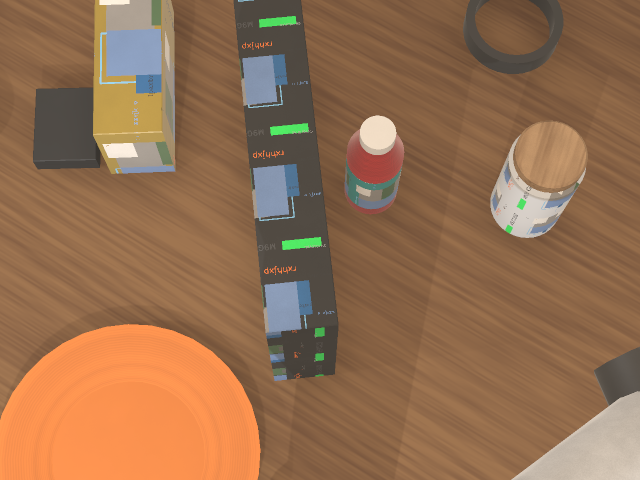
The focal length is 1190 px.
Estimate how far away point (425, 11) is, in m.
1.17
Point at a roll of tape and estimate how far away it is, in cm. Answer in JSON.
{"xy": [508, 60], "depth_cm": 112.6}
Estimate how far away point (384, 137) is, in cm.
97.8
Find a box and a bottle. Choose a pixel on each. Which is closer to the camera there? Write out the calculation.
Box: pixel (64, 129), depth ≈ 110.6 cm
Bottle: pixel (373, 166), depth ≈ 100.2 cm
Depths: 100.2 < 110.6
Closer to the camera: bottle
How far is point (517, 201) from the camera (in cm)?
101.9
